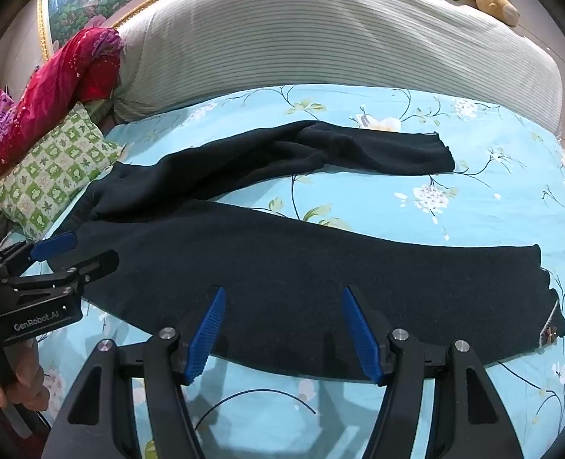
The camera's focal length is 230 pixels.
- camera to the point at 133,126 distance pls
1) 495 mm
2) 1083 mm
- 1
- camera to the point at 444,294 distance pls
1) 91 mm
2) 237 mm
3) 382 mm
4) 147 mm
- 4
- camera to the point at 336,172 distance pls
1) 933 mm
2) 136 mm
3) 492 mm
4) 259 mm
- 4
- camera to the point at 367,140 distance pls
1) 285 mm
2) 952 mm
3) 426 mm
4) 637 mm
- 1
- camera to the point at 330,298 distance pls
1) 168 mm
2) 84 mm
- 1
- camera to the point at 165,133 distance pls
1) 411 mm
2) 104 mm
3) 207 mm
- 1
